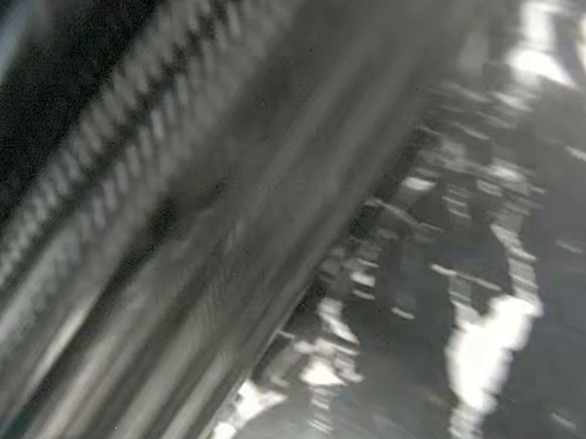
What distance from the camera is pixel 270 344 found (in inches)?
6.21

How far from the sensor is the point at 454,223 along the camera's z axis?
0.486ft

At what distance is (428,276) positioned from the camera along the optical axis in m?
0.148

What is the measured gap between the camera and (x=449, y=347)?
0.144 meters

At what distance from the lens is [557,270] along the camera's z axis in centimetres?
13.8

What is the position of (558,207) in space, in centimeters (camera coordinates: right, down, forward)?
(6.4, -0.3, 14.0)

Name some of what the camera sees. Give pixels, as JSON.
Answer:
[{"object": "zippers", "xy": [185, 48]}]

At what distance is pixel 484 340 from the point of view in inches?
5.57

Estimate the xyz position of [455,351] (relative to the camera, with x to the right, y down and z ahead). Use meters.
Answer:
(0.040, 0.030, 0.143)

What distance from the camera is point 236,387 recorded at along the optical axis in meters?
0.158

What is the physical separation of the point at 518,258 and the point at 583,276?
0.015 m

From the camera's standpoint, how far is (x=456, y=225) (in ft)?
0.485

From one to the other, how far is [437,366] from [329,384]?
0.094 feet
